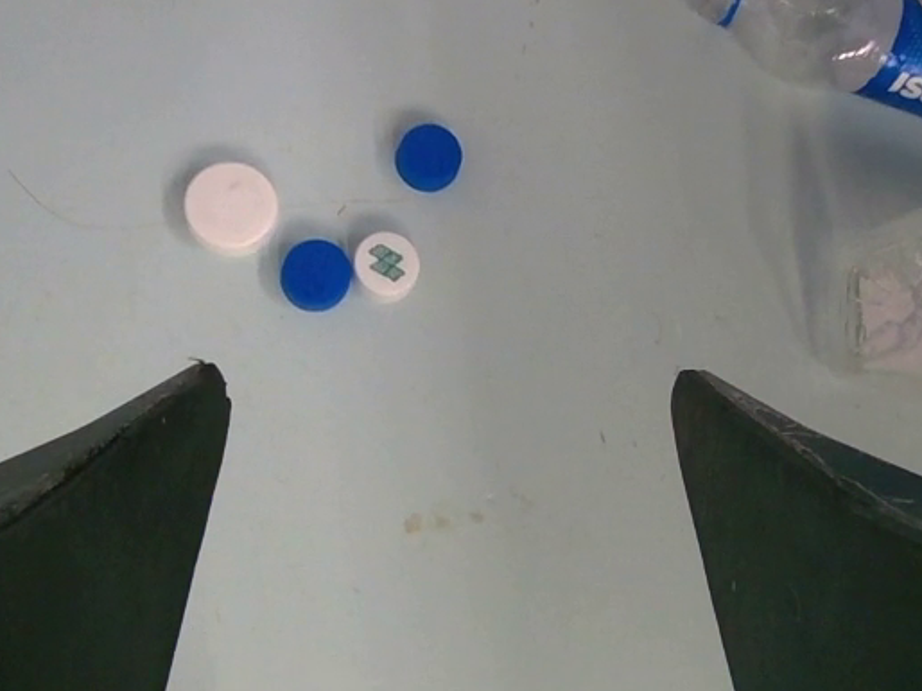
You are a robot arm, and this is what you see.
Moving the white cap at (230, 194) which way, right or left, would make it more off-centre in the picture?
Answer:
Left
Would you agree or disagree with calling it a mistake to say the blue cap at (314, 266) is left of the gripper from the camera's view?
Answer:
Disagree
Putting the white cap at (230, 194) and the bottle at (838, 33) in a lunchbox without changing their sideways order in the image, on which side does the white cap at (230, 194) end up: right or left?
Answer:
Left
